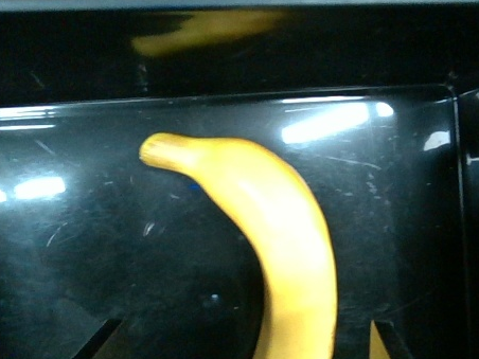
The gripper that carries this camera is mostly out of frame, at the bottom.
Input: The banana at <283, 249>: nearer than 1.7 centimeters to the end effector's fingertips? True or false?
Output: False
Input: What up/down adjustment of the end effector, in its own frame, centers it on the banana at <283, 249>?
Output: Up 3.3 centimeters
